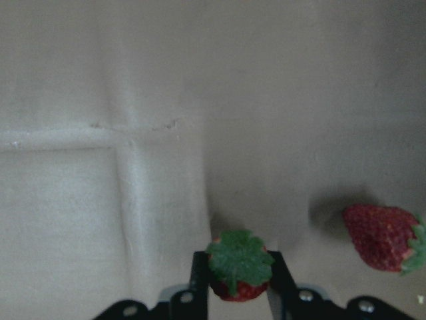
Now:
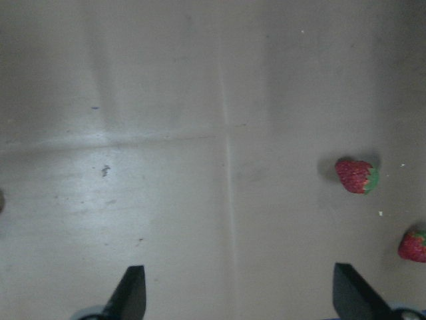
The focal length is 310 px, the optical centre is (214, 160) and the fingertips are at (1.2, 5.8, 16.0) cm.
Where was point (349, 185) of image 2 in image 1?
[373, 255]
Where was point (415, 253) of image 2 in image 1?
out of view
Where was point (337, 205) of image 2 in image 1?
[343, 283]
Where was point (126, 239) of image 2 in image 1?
out of view
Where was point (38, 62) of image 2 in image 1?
out of view
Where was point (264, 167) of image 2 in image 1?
[209, 210]
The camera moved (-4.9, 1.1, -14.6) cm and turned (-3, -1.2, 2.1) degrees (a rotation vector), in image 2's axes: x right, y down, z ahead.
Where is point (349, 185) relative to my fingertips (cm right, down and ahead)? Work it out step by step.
Match in image 1: (373, 255)
Lens distortion: small
Corrected for the turn = (373, 255) rotated by (3, 1.2, -2.1) degrees = (382, 233)
Parallax in y = 233 - 185 = 48 px
Pixels from centre = 233 - 160 = 73 px
Depth = (focal length × move down - pixels from centre × move ahead) / parallax = (310 × 1.1 - 73 × (-14.6)) / 48 = (341 - (-1065.8)) / 48 = 1406.8 / 48 = 29.3 cm
Right of the camera = (x - centre x) × depth / focal length = (349 - 214) × 29.3 / 310 = 12.8 cm
Down from the camera = (y - centre y) × depth / focal length = (185 - 160) × 29.3 / 310 = 2.4 cm
Offset = (right, down, depth) - fingertips = (12.8, 2.4, 29.3) - (1.2, 5.8, 16.0) = (11.6, -3.4, 13.3) cm
Would the fingertips close on that exact spot? no
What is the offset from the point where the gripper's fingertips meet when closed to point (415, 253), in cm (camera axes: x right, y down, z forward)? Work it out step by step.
Match in image 1: out of view, so can't triangulate
Depth ≈ 31.0 cm
Right of the camera ≈ 20.3 cm
Down from the camera ≈ 9.4 cm
Offset = (right, down, depth) - fingertips = (20.3, 9.4, 31.0) - (1.2, 5.8, 16.0) = (19.1, 3.6, 15.0) cm
Would the fingertips close on that exact spot? no
